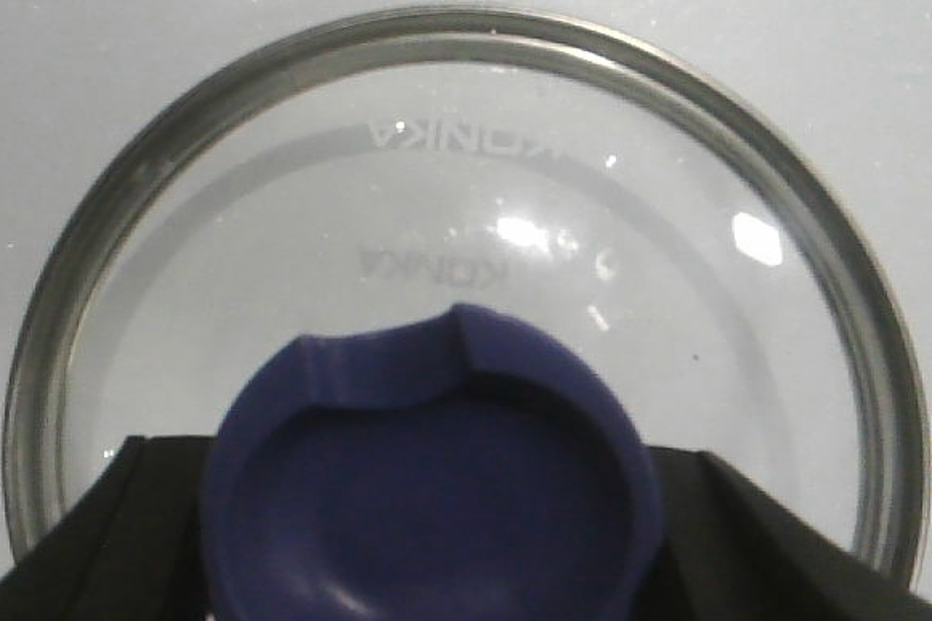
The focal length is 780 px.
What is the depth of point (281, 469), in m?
0.09
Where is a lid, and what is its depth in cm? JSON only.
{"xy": [389, 169], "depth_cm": 18.0}
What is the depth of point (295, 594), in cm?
8.5
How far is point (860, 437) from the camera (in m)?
0.17
